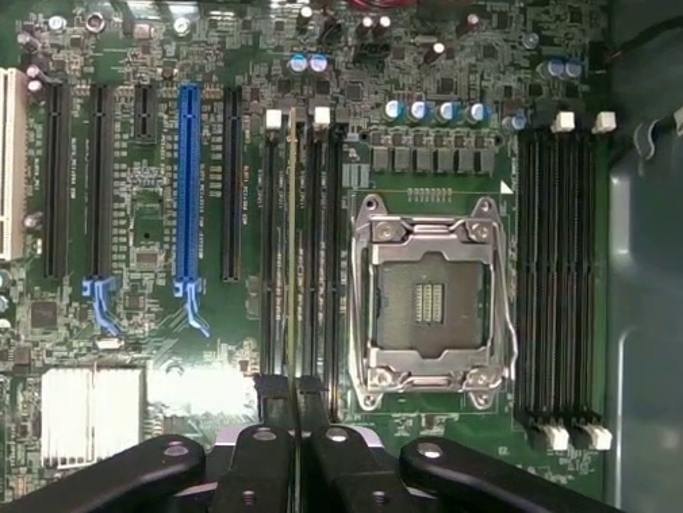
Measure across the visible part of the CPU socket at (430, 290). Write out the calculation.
Actual span ≈ 8.3 cm
Edge pixels: (430, 216), (432, 391)
Span in the image = √((432 − 430)² + (391 − 216)²) = 175 px
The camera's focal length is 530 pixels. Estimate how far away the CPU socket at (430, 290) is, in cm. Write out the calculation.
Depth = focal length × actual span / span in the image = 530 × 8.3 / 175 = 25.1 cm
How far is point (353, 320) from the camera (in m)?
0.25
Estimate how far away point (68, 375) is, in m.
0.24
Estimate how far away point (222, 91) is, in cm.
25.2
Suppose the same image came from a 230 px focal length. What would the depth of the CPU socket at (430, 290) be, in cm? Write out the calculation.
Depth = focal length × actual span / span in the image = 230 × 8.3 / 175 = 10.9 cm
